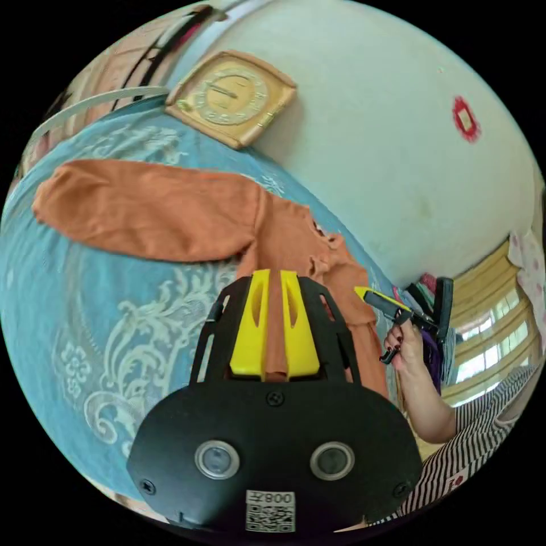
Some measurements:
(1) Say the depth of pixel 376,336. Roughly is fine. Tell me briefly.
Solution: Somewhere near 22 inches.
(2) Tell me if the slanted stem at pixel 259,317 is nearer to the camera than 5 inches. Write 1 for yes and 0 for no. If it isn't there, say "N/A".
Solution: N/A
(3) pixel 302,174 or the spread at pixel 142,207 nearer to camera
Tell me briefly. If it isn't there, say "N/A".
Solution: Looks like the spread at pixel 142,207.
